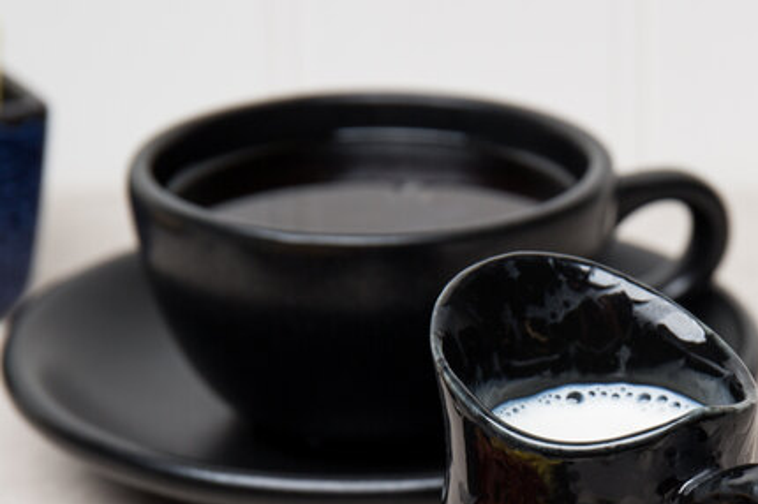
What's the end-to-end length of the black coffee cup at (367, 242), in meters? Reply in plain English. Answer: The length of the black coffee cup at (367, 242) is about 0.12 metres.
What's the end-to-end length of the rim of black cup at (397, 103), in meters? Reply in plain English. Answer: The length of the rim of black cup at (397, 103) is about 0.10 metres.
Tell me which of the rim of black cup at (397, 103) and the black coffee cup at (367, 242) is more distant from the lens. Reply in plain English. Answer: In this photo, of the rim of black cup at (397, 103) and the black coffee cup at (367, 242), the more distant one is the rim of black cup.
